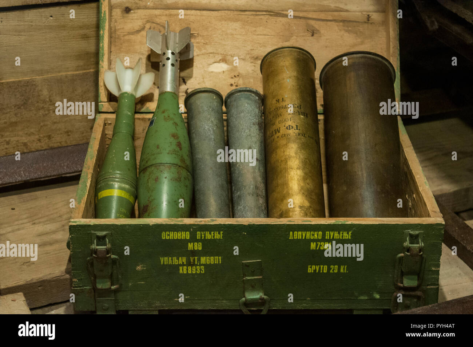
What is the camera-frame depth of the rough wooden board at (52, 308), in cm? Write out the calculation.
Edges: (30, 309), (73, 309)
True size parallel to the image plane ≈ 17.5 cm
Apparent size = 73 − 30 = 43 px
Focal length ≈ 520 px
Depth = focal length × true size ÷ apparent size = 520 × 17.5 ÷ 43 = 211.6 cm
